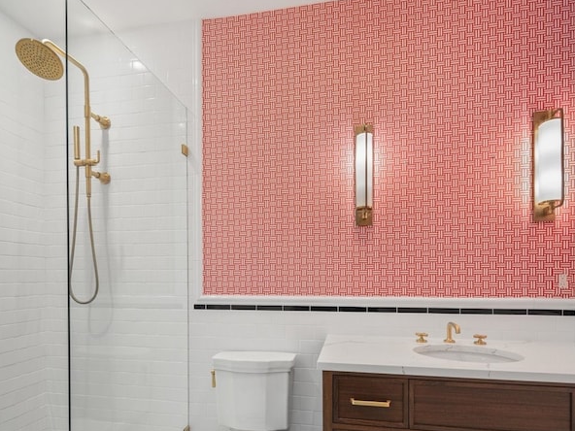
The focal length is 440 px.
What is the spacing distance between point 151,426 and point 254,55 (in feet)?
6.37

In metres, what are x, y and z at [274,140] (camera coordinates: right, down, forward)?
(-0.07, -0.40, 2.29)

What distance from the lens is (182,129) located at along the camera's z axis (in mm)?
2341

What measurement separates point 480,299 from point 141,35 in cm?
227

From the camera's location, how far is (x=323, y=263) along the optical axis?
2198 mm

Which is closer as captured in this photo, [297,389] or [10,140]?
[10,140]

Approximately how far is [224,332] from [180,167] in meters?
0.90

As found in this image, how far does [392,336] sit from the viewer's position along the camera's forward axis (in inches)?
82.4

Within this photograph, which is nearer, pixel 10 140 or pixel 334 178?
pixel 10 140

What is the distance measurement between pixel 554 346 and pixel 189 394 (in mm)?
1761

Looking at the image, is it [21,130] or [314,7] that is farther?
[314,7]

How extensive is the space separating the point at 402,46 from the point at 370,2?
0.29 metres

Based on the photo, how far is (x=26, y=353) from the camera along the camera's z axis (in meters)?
1.83

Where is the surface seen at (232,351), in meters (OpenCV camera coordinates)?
(-0.28, 0.70, 2.22)

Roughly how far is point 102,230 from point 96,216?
2.7 inches

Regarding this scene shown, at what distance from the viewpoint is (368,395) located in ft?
5.21

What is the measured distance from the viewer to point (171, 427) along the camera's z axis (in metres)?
2.21

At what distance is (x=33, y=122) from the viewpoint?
71.8 inches

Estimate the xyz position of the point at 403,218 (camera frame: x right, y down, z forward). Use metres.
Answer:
(0.57, 0.02, 2.13)

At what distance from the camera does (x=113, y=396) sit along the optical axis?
5.95 ft

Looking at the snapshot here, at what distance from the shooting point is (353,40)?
2228mm
